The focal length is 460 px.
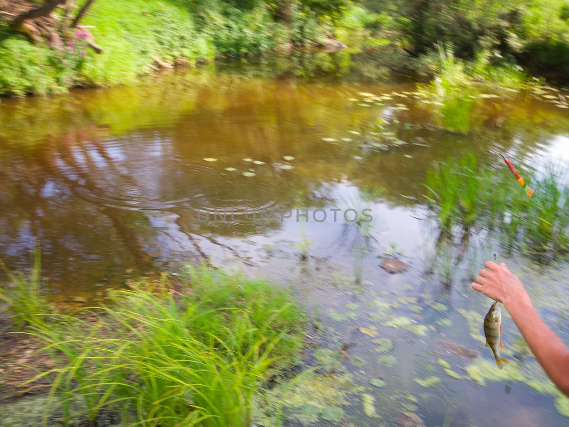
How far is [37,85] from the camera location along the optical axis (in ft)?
24.4

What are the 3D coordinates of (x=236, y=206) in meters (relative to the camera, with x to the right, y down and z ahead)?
(-0.46, -0.07, 4.49)

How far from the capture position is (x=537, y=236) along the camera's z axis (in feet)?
12.8

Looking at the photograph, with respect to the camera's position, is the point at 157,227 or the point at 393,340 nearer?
the point at 393,340

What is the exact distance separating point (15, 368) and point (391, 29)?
41.4 ft

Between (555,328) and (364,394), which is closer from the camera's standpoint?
(364,394)

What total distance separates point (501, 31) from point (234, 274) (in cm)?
1098

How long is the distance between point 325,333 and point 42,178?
11.6 ft

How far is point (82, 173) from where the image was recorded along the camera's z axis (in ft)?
16.3

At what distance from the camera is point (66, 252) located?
358 cm

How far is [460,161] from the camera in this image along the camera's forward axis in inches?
203

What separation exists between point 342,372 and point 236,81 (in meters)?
8.27

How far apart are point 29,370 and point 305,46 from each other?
14219mm

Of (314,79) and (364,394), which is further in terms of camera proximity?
(314,79)

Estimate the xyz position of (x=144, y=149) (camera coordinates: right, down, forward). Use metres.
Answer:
(-1.72, -0.78, 5.70)

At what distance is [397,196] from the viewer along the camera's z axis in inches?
190

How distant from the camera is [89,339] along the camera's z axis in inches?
91.7

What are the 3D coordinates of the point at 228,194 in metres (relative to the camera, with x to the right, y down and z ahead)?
(-0.56, -0.20, 4.71)

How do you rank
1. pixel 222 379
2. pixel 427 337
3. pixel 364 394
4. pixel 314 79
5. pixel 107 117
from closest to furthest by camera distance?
pixel 222 379
pixel 364 394
pixel 427 337
pixel 107 117
pixel 314 79

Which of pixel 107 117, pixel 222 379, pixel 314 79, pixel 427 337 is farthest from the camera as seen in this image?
pixel 314 79

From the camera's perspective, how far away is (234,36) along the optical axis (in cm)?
1293

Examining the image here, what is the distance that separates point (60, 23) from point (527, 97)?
8.86m

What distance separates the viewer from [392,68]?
475 inches
